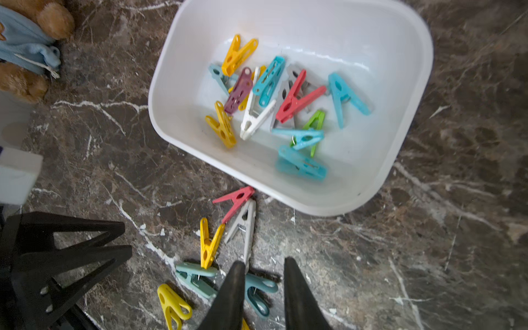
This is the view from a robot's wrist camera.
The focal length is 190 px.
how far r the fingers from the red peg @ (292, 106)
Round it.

6 in

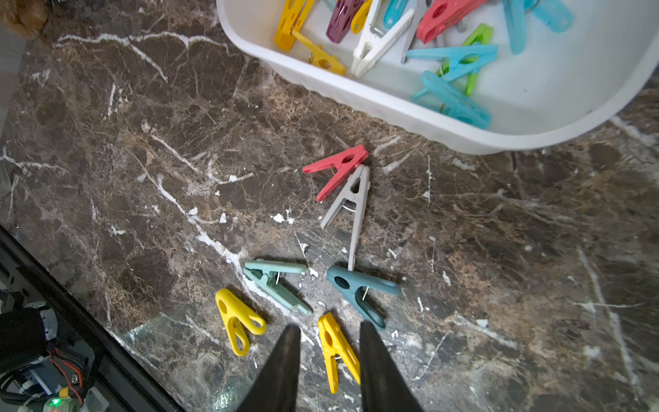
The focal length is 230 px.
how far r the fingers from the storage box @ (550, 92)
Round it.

8 in

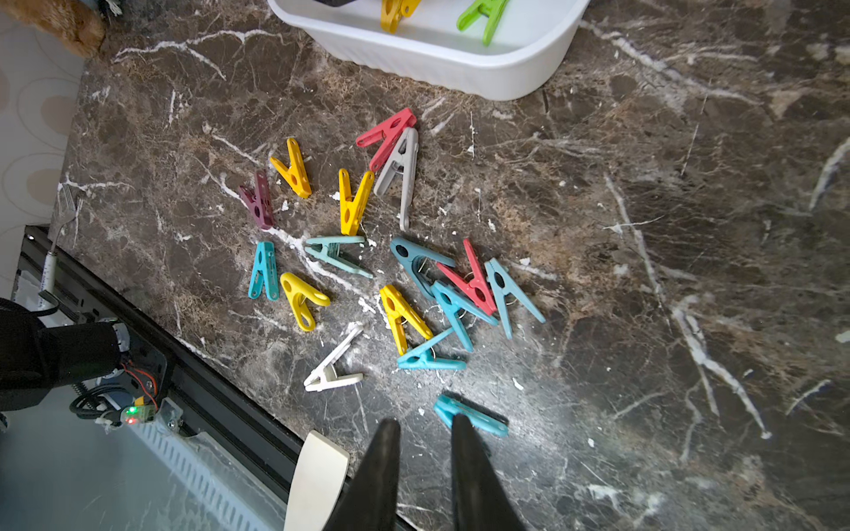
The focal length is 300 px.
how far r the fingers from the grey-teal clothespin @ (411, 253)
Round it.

6 in

